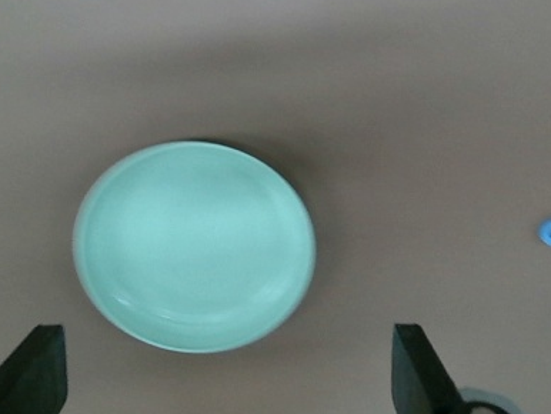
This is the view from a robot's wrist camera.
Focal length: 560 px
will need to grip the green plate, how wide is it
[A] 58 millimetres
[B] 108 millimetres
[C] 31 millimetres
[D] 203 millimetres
[D]
